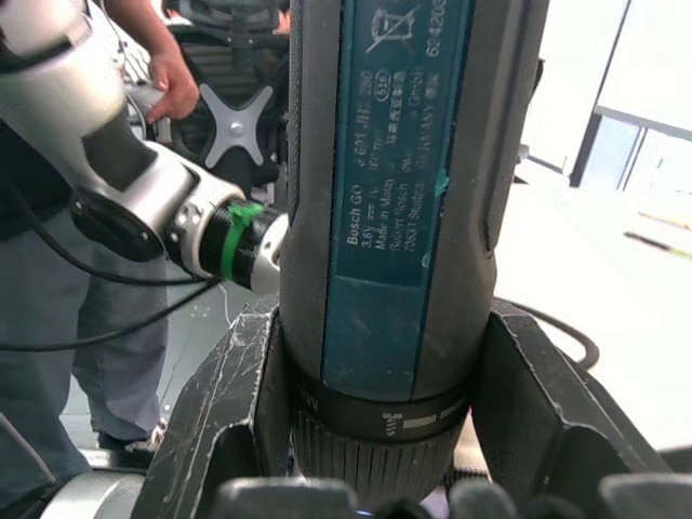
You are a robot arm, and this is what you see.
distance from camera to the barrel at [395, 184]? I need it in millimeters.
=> 59 mm.
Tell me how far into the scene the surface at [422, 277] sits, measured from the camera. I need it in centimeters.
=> 6.2 cm.
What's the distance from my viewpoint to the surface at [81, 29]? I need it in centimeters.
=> 22.2 cm.
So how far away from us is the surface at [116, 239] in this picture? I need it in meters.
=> 0.271 m.
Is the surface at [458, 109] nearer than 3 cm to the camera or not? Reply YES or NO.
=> NO.
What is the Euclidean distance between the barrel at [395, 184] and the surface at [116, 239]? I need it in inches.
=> 10.3 in.
